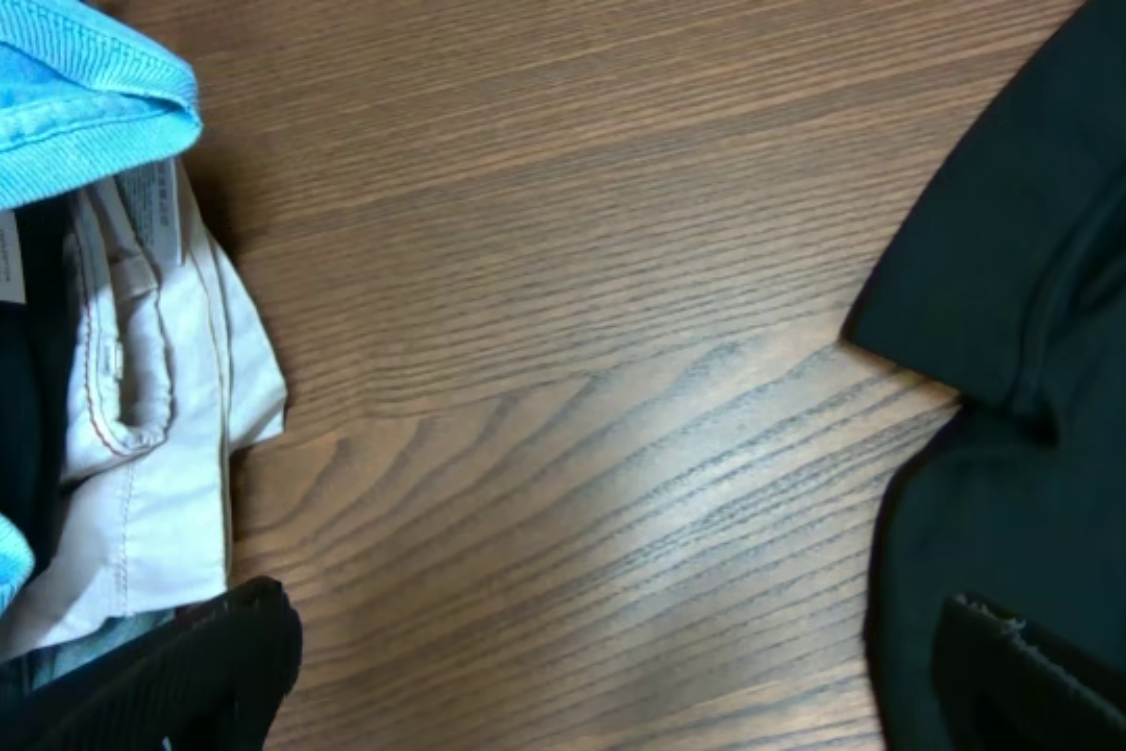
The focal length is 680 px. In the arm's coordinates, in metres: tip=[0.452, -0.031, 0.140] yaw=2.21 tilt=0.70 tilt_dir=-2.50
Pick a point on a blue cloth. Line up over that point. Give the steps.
Blue cloth: at (67, 92)
Going straight down, the gripper lands at: (610, 573)
Gap right in the picture ≈ -0.145 m
Gap up in the picture ≈ 0.124 m
Picture right, in the arm's axes = (cos(yaw), sin(yaw)) = (cos(2.21), sin(2.21)) = (-0.597, 0.803)
Picture up, in the arm's axes = (-sin(yaw), cos(yaw)) = (-0.803, -0.597)
Move = gap right * picture right + gap up * picture up = -0.145 * (-0.597, 0.803) + 0.124 * (-0.803, -0.597) = (-0.013, -0.190) m
New position = tip + move = (0.452, -0.031) + (-0.013, -0.190) = (0.439, -0.221) m
Distance to move = sqrt((-0.013)^2 + (-0.190)^2) = 0.190 m
Lined up to begin with (within 0.02 m)? 0.190 >= 0.02, so no
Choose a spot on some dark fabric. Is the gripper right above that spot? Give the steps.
Dark fabric: at (1074, 288)
Going straight down, the gripper lands at: (610, 573)
Gap right in the picture ≈ 0.175 m
Gap up in the picture ≈ 0.106 m
Picture right, in the arm's axes = (cos(yaw), sin(yaw)) = (cos(2.21), sin(2.21)) = (-0.597, 0.803)
Picture up, in the arm's axes = (-sin(yaw), cos(yaw)) = (-0.803, -0.597)
Move = gap right * picture right + gap up * picture up = 0.175 * (-0.597, 0.803) + 0.106 * (-0.803, -0.597) = (-0.190, 0.077) m
New position = tip + move = (0.452, -0.031) + (-0.190, 0.077) = (0.262, 0.046) m
Distance to move = sqrt((-0.190)^2 + 0.077^2) = 0.205 m
Lined up (within 0.02 m)? 0.205 >= 0.02, so no
